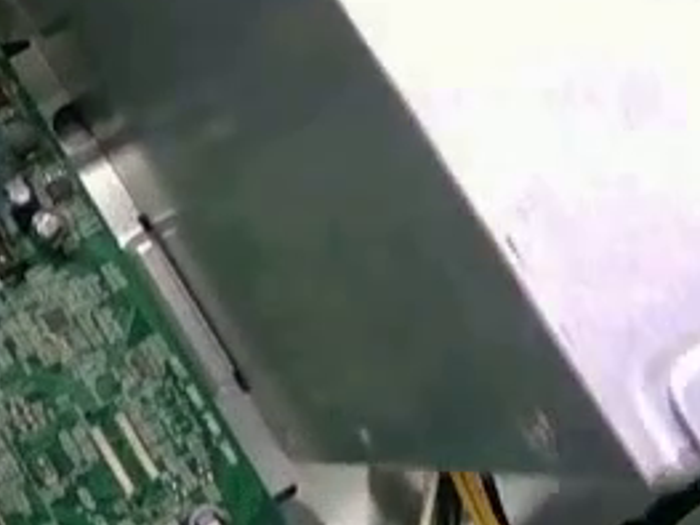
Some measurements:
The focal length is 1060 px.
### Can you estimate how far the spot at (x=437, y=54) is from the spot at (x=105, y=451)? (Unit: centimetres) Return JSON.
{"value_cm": 14.7}

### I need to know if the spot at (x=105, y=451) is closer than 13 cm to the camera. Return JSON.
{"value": false}

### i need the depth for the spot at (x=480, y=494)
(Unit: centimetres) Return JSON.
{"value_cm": 20.1}

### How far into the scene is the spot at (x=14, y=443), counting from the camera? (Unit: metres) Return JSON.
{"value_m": 0.205}

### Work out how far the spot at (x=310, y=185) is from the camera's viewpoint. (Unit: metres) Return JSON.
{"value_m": 0.116}

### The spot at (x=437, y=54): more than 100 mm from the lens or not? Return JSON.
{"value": false}

